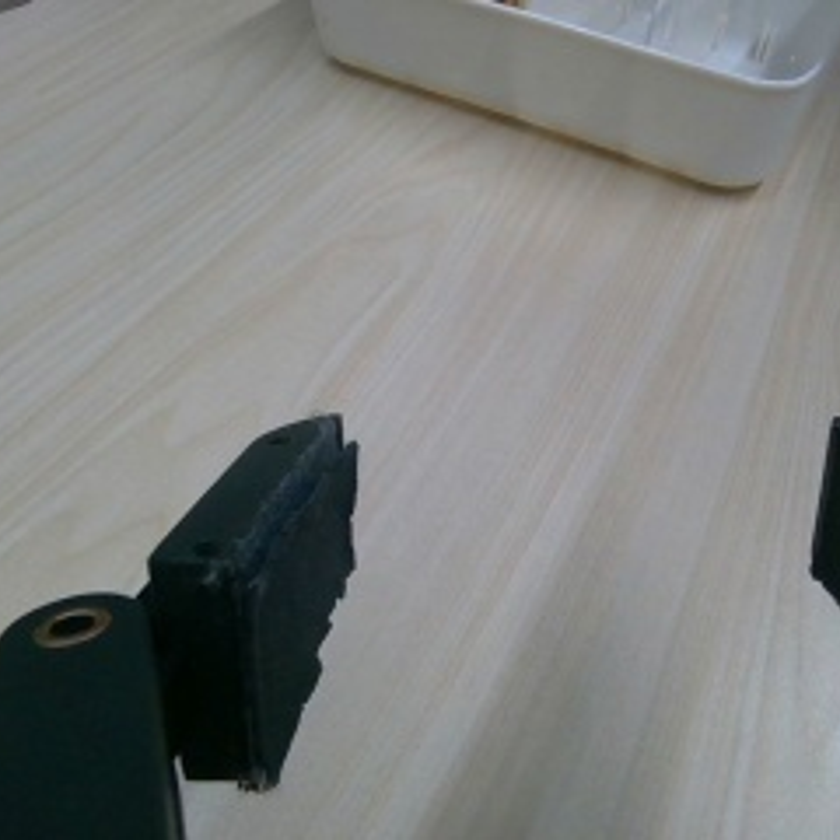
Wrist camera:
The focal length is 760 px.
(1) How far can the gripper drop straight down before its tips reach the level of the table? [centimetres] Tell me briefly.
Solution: The fingertips are 8.2 centimetres off the table.
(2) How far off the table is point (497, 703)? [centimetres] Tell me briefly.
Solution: Relative to the table, the height of point (497, 703) is 0.0 centimetres.
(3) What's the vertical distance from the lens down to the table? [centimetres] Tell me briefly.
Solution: The camera is 17.4 centimetres above the table.
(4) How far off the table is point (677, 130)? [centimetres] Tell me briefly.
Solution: Measured up from the table, point (677, 130) is at 2.4 centimetres.
